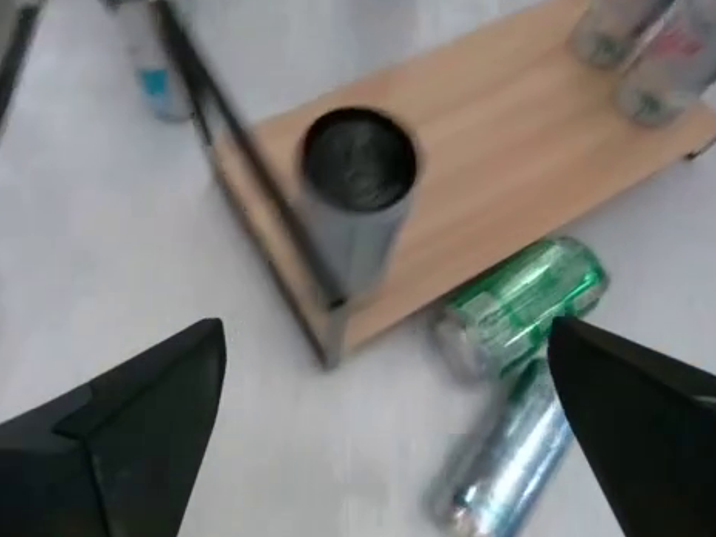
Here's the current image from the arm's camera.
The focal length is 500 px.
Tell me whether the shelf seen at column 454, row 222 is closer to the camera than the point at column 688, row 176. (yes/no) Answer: Yes
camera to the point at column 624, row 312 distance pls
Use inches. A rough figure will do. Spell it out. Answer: Seventeen inches
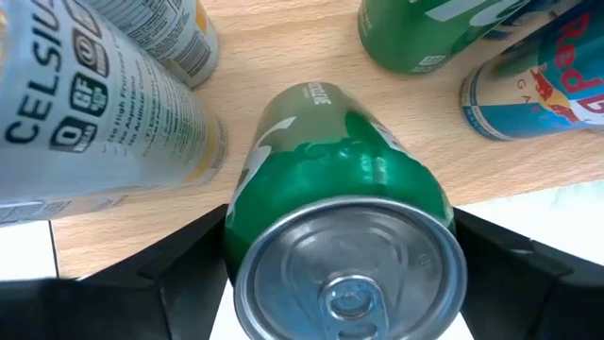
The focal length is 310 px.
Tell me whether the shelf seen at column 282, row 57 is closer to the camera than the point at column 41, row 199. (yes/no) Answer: No
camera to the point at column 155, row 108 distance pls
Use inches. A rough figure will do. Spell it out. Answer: Four inches
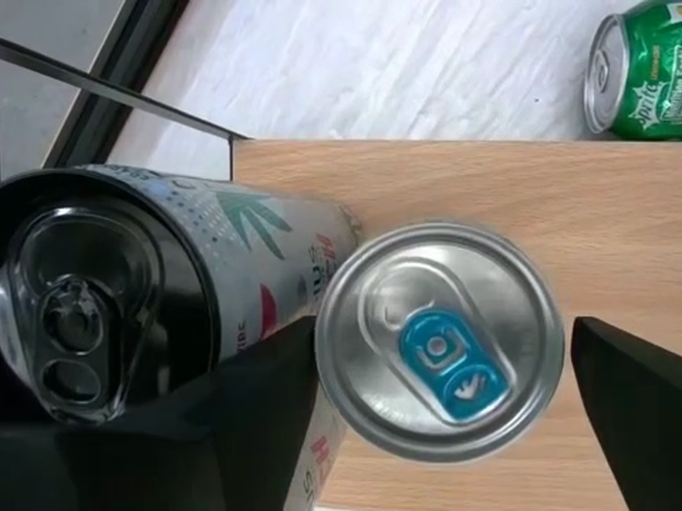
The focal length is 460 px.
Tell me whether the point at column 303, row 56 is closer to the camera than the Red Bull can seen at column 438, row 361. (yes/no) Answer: No
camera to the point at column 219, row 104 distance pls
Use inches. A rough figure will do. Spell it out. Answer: Eleven inches
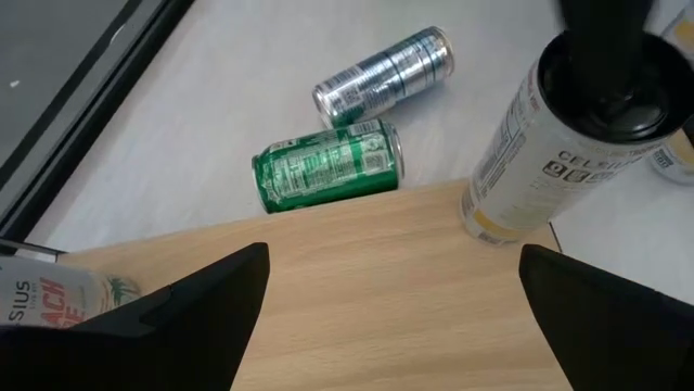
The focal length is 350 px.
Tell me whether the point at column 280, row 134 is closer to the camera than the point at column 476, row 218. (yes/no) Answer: No
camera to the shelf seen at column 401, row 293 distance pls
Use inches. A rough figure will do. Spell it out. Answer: Ten inches
